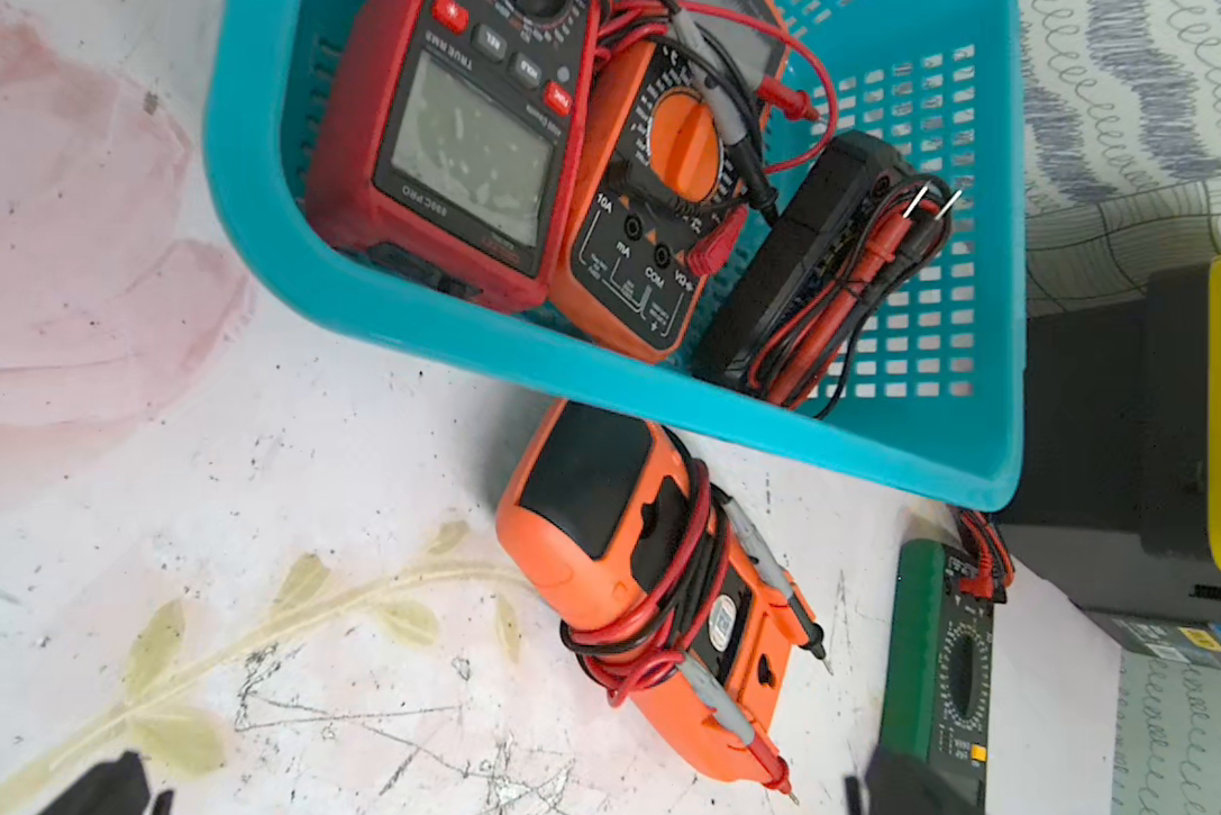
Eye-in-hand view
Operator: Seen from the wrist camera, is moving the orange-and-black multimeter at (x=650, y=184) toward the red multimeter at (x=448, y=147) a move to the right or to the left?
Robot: left
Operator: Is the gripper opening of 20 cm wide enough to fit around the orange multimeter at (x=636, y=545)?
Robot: yes
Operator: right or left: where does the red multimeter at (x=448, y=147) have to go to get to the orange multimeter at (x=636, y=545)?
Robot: right
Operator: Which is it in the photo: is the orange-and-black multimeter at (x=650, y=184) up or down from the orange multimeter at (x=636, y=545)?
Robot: up
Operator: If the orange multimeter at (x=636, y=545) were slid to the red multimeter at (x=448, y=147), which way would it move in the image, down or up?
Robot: up
